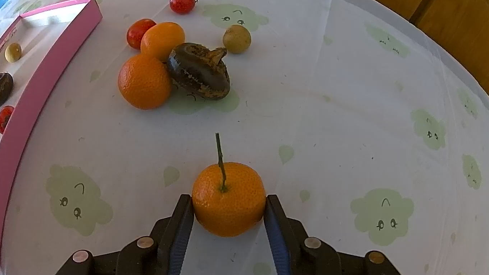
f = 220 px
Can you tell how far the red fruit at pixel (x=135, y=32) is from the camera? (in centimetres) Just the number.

16.2

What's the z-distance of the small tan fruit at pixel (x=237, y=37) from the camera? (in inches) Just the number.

6.5

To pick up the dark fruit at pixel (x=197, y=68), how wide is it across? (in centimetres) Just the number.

4.1

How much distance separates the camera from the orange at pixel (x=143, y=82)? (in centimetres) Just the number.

12.9

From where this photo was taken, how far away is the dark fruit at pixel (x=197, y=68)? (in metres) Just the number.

0.128

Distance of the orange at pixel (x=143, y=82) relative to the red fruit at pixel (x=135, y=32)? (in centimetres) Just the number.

7.1

